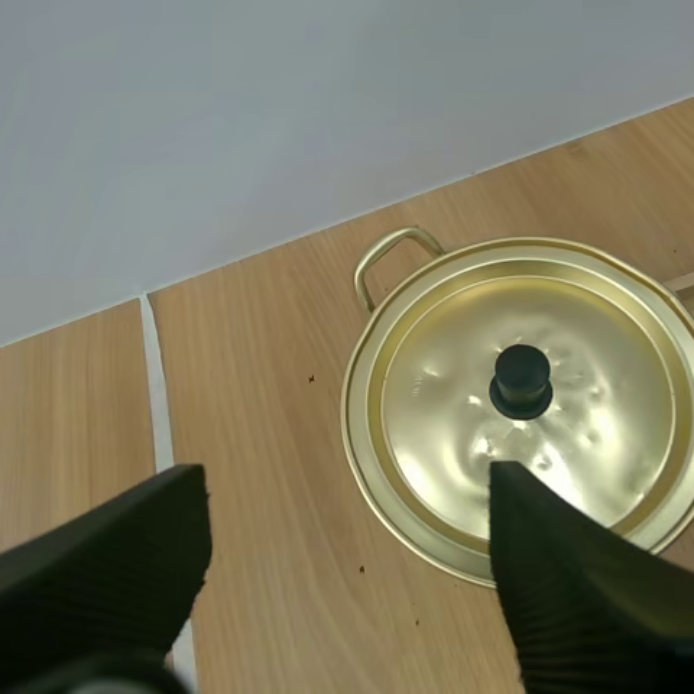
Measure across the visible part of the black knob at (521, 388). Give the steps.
Actual size ≈ 3.4 cm
Edge pixels: (521, 344), (521, 420)
Apparent size = 420 − 344 = 76 px
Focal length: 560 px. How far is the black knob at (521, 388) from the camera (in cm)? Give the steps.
Depth = focal length × actual size ÷ apparent size = 560 × 3.4 ÷ 76 = 25.1 cm
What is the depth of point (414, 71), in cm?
32.9
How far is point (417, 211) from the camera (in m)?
0.410
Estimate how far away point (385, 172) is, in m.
0.390
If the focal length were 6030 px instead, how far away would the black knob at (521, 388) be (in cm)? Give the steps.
Depth = focal length × actual size ÷ apparent size = 6030 × 3.4 ÷ 76 = 269.8 cm
